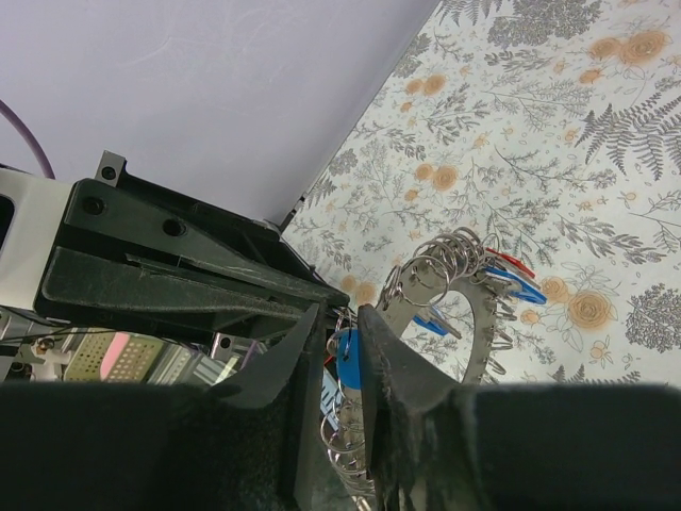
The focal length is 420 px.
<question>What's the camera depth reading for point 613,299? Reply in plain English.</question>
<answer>It's roughly 40.7 cm from the lens.</answer>
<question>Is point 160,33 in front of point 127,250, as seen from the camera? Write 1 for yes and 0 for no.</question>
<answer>0</answer>
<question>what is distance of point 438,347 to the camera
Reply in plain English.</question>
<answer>About 51.0 cm.</answer>
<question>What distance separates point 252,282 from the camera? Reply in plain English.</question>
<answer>17.2 cm.</answer>
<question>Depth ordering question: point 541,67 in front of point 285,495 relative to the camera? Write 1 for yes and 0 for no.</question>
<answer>0</answer>
